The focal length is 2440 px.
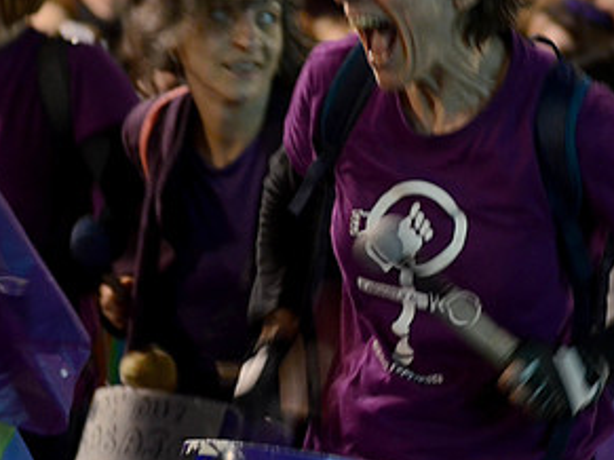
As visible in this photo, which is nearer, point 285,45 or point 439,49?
point 439,49

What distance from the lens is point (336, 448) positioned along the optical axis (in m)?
3.56

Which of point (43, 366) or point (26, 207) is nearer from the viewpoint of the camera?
point (43, 366)

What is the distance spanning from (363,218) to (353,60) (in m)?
0.26

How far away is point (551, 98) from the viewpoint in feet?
11.1

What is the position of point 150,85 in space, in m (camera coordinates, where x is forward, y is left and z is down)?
(5.59, 0.36, -0.33)

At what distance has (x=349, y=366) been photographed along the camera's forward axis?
356 cm

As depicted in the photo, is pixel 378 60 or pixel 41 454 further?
pixel 41 454

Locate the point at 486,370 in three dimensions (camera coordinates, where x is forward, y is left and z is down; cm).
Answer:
(339, -25, 20)

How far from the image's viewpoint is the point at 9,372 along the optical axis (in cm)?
354

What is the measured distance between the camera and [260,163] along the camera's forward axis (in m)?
4.80

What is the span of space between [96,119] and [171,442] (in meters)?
0.98

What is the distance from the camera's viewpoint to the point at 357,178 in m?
3.49

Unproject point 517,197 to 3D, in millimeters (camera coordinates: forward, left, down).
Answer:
(3355, -290, -45)

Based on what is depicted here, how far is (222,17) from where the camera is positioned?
483cm

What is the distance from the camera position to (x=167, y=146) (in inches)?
193

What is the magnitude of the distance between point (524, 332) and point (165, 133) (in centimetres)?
168

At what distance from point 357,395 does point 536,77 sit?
0.52m

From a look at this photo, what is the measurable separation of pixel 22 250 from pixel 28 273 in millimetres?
38

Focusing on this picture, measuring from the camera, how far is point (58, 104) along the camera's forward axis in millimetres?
5118

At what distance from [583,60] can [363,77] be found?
2908 millimetres
